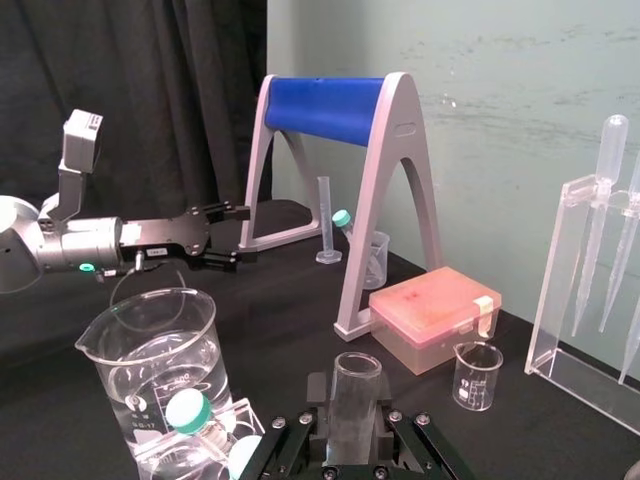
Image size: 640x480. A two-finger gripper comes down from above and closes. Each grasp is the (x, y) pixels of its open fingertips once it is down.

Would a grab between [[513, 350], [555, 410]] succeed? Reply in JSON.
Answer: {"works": false, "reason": "misses"}

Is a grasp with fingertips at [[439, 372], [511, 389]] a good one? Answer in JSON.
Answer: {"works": true}

